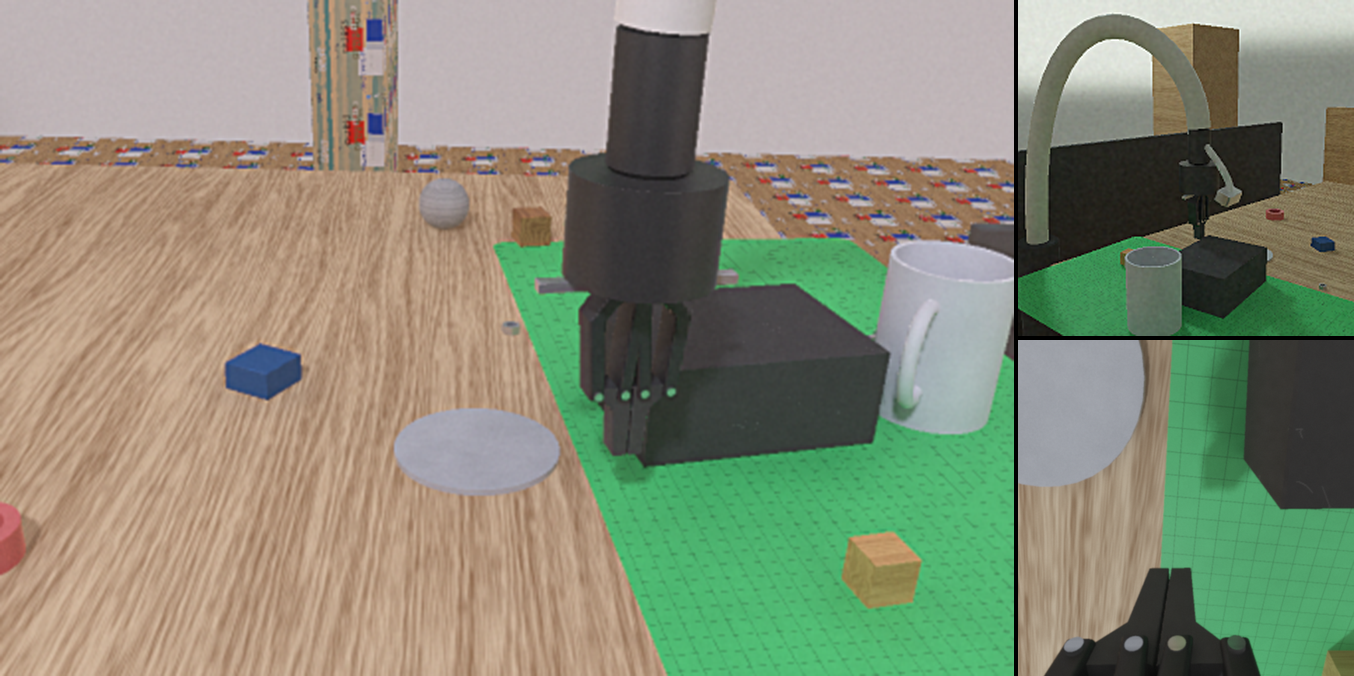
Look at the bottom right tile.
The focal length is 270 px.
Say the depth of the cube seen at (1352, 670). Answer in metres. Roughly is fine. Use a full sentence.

In camera coordinates, the cube seen at (1352, 670) has a depth of 0.16 metres.

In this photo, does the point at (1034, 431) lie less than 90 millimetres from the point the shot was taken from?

No

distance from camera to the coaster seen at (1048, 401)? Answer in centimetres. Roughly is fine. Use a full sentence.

Along the camera's viewing axis, the coaster seen at (1048, 401) is 12 centimetres out.

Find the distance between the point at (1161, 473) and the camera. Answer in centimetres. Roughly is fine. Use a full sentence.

Relative to the camera, the point at (1161, 473) sits at a depth of 13 centimetres.

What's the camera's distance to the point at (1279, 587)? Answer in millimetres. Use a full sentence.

The point at (1279, 587) appears at a camera distance of 155 millimetres.

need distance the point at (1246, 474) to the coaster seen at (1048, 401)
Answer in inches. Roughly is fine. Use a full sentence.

A string stretched from the point at (1246, 474) to the coaster seen at (1048, 401) would measure 4 inches.

